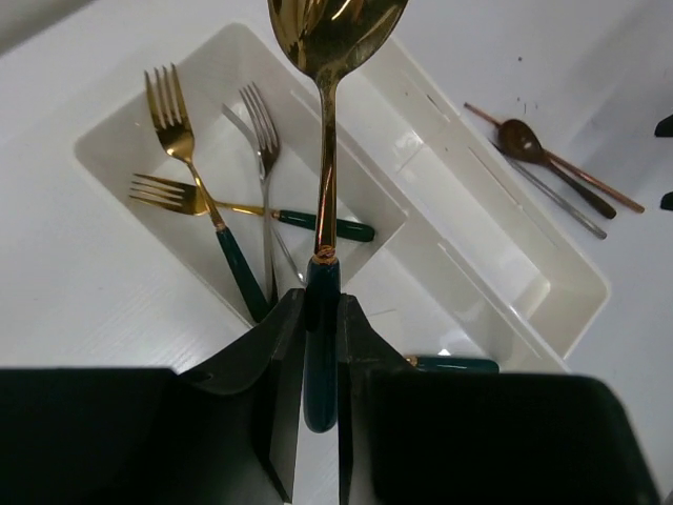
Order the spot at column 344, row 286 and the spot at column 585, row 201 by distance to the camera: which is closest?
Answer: spot at column 344, row 286
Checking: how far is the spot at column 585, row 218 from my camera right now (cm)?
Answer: 41.6
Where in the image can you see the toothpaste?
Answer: not in the image
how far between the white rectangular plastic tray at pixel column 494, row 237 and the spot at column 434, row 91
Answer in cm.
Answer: 14.8
